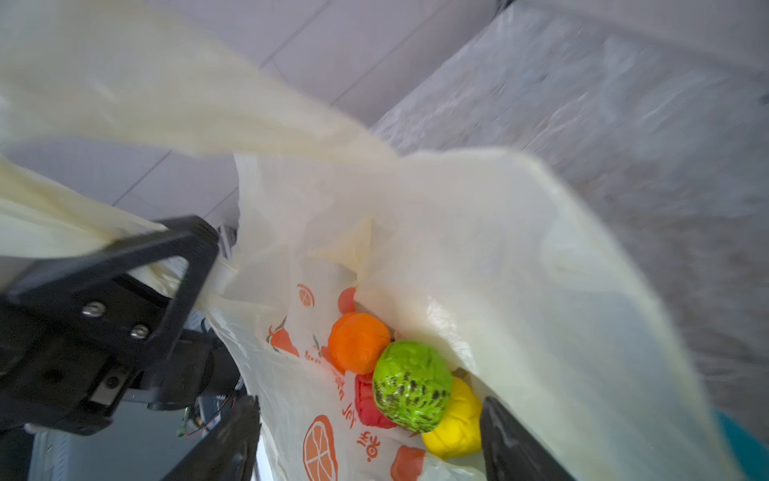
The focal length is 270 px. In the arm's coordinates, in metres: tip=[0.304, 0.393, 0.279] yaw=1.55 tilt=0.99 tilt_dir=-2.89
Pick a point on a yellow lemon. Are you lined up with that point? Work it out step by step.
Yellow lemon: at (455, 420)
Spot straight below the gripper: (438, 402)
Gap right in the picture ~ 0.009 m
Gap up in the picture ~ -0.012 m
Picture right, in the arm's axes = (cos(yaw), sin(yaw)) = (cos(1.55), sin(1.55)) = (0.021, 1.000)
Picture up, in the arm's axes = (-sin(yaw), cos(yaw)) = (-1.000, 0.021)
Move = gap right * picture right + gap up * picture up = 0.009 * (0.021, 1.000) + (-0.012) * (-1.000, 0.021) = (0.012, 0.009) m
Target = tip + move = (0.304, 0.393) + (0.012, 0.009) = (0.316, 0.402) m
Distance to move = sqrt(0.012**2 + 0.009**2) = 0.015 m
Lined up (within 0.02 m)? 0.015 < 0.02, so yes
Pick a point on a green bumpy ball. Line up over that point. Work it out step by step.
Green bumpy ball: at (411, 385)
Spot straight below the gripper: (438, 402)
Gap right in the picture ~ -0.017 m
Gap up in the picture ~ 0.012 m
Picture right, in the arm's axes = (cos(yaw), sin(yaw)) = (cos(1.55), sin(1.55)) = (0.021, 1.000)
Picture up, in the arm's axes = (-sin(yaw), cos(yaw)) = (-1.000, 0.021)
Move = gap right * picture right + gap up * picture up = -0.017 * (0.021, 1.000) + 0.012 * (-1.000, 0.021) = (-0.012, -0.017) m
Target = tip + move = (0.304, 0.393) + (-0.012, -0.017) = (0.292, 0.376) m
Distance to move = sqrt((-0.012)**2 + (-0.017)**2) = 0.021 m
Lined up before the move (within 0.02 m)? 0.021 >= 0.02, so no
